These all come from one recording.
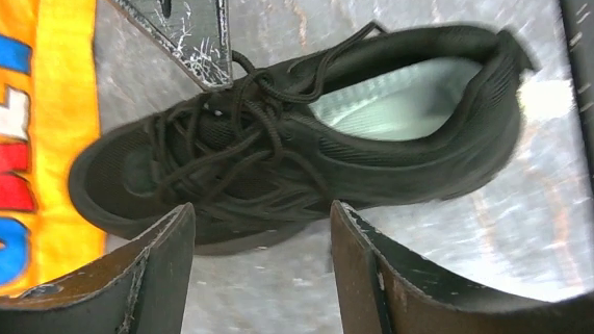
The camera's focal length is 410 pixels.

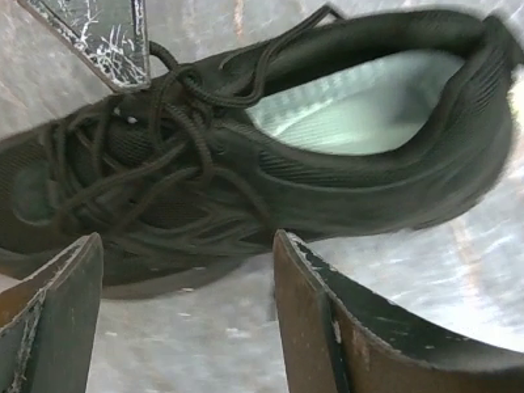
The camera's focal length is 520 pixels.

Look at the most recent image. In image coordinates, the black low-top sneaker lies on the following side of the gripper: right.
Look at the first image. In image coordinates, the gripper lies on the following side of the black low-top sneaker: left.
